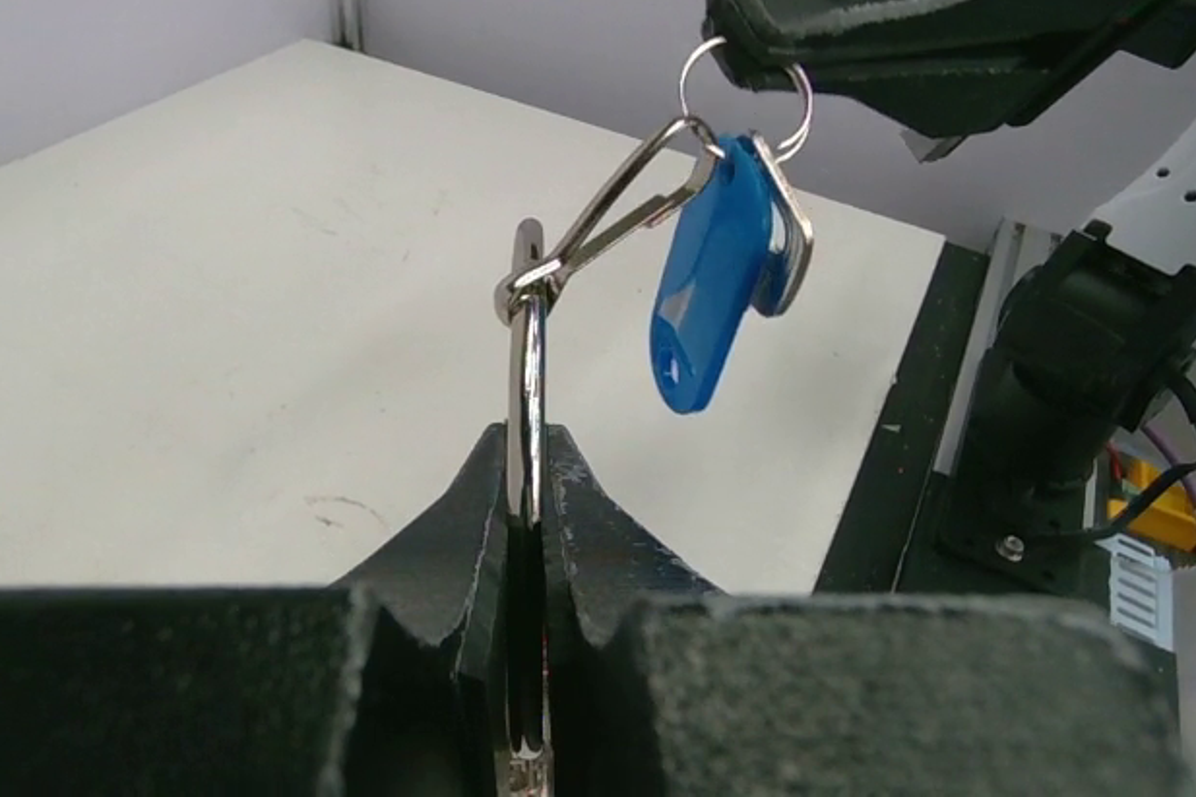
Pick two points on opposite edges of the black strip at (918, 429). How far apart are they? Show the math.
Physical size ≈ 3.7 cm
Edges: (881, 415), (939, 437)
Apparent size = √((939 - 881)² + (437 - 415)²) = 62 px
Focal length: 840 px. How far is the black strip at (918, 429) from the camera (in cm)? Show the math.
Distance = focal length × physical size / apparent size = 840 × 3.7 / 62 = 50.1 cm
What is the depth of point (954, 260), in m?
0.681
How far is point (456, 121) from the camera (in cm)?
80.9
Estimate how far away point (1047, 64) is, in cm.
15.6
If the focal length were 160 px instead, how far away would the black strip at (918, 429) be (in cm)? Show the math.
Distance = focal length × physical size / apparent size = 160 × 3.7 / 62 = 9.5 cm
